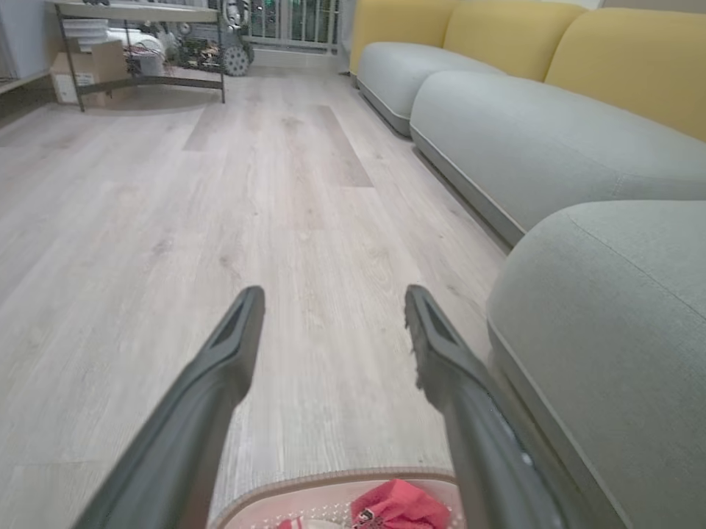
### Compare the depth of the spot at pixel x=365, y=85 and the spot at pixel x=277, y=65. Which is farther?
The spot at pixel x=277, y=65, it's more distant.

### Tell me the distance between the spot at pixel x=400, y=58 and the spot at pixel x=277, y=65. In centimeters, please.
approx 188 centimetres

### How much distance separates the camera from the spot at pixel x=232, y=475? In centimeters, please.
50 centimetres, roughly.

